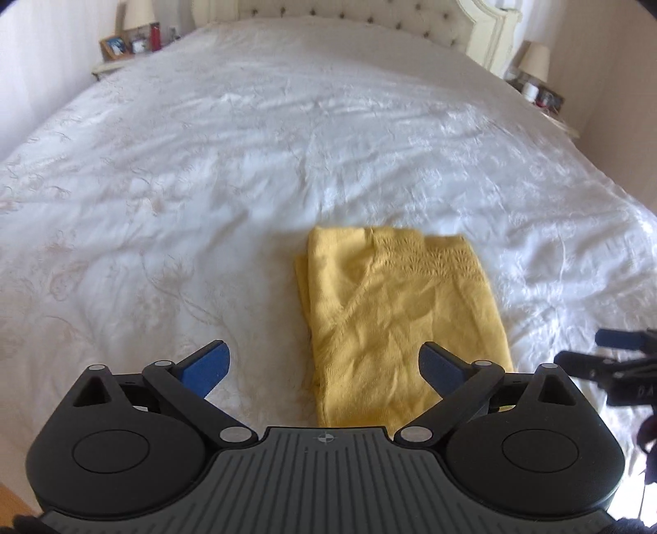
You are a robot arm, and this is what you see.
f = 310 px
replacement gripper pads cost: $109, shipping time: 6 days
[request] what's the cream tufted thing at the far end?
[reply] a headboard
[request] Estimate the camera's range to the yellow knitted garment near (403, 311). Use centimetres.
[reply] 28.4cm.
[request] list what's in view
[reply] A folded yellow garment, a bed with a white bedspread, a tufted headboard, two lamps, picture frames and black grippers with blue pads.
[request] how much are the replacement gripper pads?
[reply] The replacement gripper pads cost $109.
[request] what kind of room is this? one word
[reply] Bedroom
